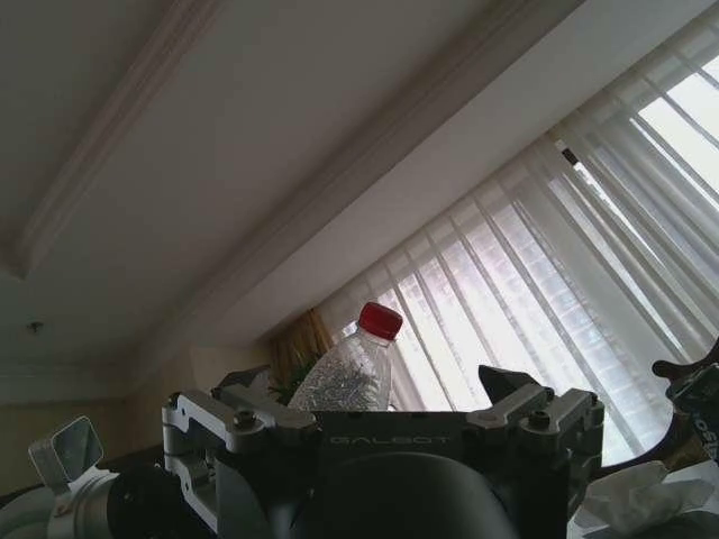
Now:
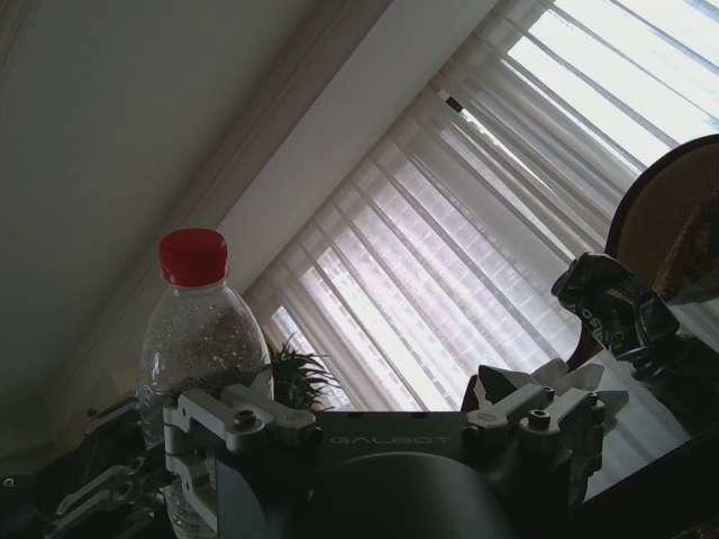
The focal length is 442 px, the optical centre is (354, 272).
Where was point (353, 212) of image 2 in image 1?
[443, 244]
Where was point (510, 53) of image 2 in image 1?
[642, 113]
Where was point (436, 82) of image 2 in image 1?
[555, 132]
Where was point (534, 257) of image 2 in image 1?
[625, 327]
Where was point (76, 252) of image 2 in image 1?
[187, 233]
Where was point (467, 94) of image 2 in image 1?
[586, 149]
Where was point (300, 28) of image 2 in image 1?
[429, 63]
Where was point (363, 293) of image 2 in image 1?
[436, 324]
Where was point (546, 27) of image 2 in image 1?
[688, 91]
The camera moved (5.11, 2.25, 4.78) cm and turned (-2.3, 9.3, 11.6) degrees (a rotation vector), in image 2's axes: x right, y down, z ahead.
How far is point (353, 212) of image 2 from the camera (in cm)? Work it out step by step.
Same point in image 1: (443, 244)
Lens distortion: small
Corrected for the turn = (443, 244) rotated by (2.3, -9.3, -11.6) degrees = (362, 217)
Shift in x = 362 - 353 = 9 px, too small to triangulate
Depth ≈ 289.2 cm
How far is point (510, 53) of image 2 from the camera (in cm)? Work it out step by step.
Same point in image 1: (642, 113)
Lens distortion: small
Corrected for the turn = (642, 113) rotated by (2.3, -9.3, -11.6) degrees = (517, 62)
Shift in y = 62 - 53 = 9 px, too small to triangulate
Depth ≈ 247.6 cm
